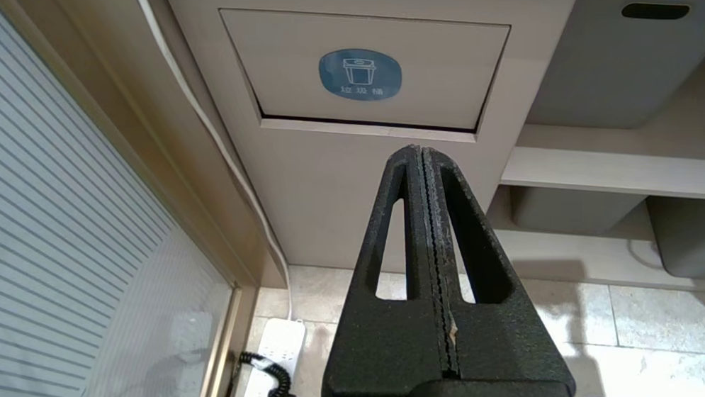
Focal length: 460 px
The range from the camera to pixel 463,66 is 52.5cm.
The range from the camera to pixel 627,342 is 103.6cm.
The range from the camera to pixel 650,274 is 107.3cm.
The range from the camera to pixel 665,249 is 104.8cm.
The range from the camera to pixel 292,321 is 108.0cm.
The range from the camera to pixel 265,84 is 59.7cm.
